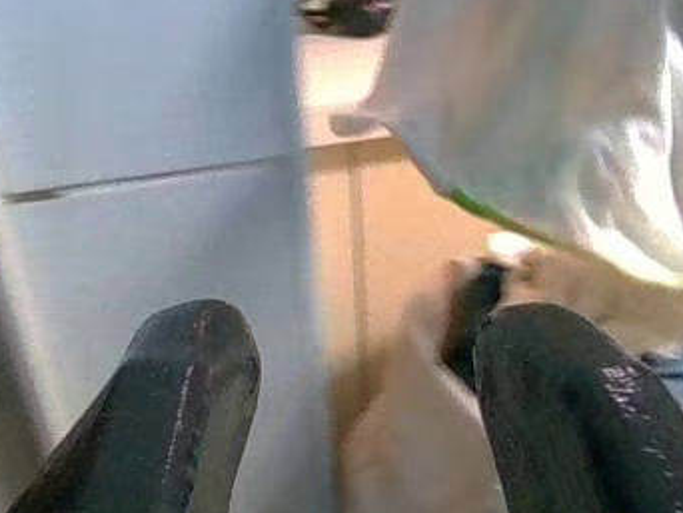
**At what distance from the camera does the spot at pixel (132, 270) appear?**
Around 373 millimeters.

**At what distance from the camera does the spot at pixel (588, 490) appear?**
Around 69 millimeters.

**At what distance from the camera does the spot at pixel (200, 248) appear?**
Around 377 millimeters.

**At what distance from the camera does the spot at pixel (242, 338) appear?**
Around 91 millimeters.

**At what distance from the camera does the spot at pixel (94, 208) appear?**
Around 352 millimeters.

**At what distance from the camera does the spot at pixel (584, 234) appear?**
Around 431 millimeters.

